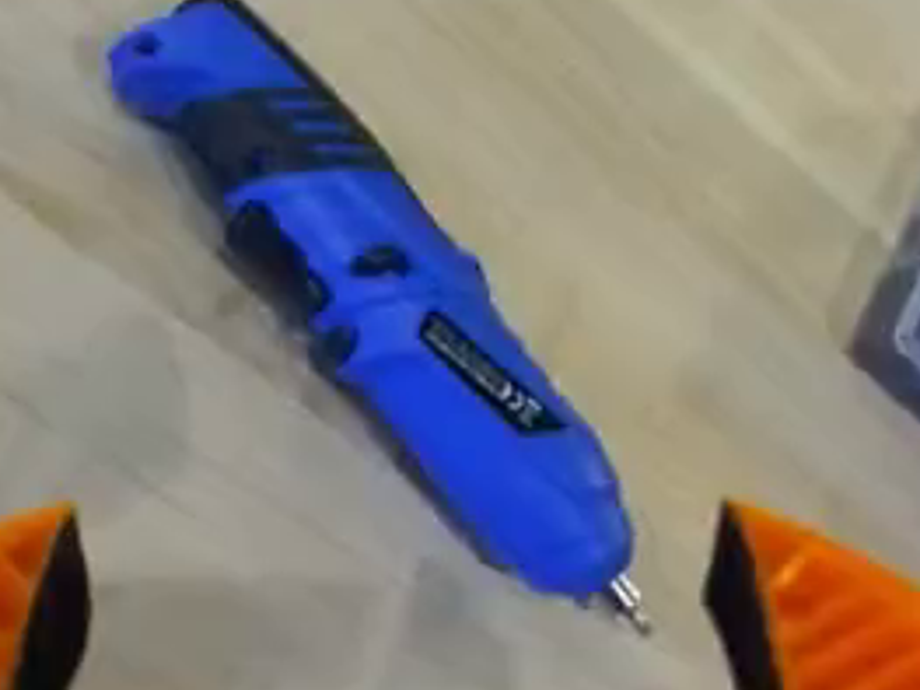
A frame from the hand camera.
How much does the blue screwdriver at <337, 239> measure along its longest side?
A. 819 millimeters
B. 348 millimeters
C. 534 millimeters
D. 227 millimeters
D.

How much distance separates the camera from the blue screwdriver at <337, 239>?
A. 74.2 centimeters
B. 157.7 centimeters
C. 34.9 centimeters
C.

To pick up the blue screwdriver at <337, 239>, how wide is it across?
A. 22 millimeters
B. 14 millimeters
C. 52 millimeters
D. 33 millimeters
C.

